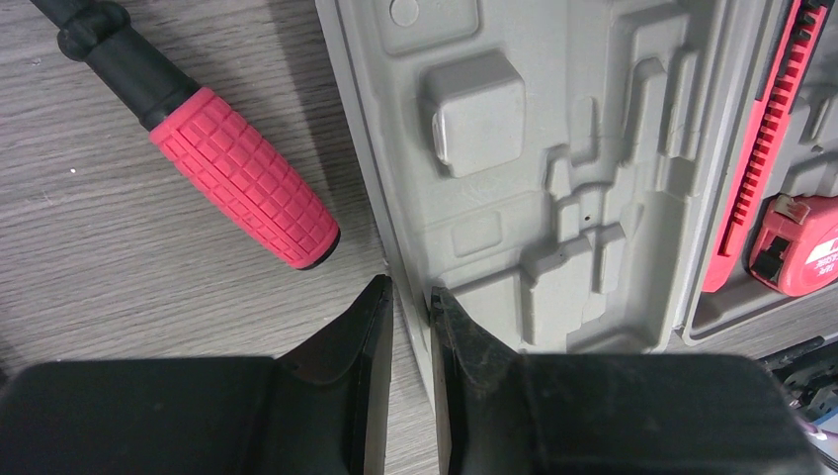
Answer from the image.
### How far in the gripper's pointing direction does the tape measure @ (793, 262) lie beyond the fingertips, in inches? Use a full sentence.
The remaining forward travel before the fingers are even with the tape measure @ (793, 262) is 1.5 inches.

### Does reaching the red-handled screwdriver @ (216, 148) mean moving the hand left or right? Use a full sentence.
Aligning the TCP with the red-handled screwdriver @ (216, 148) requires a shift to the left.

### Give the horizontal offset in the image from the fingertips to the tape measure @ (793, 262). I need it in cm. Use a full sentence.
The lateral shift required before the jaws line up with the tape measure @ (793, 262) is 18.2 centimetres to the right.

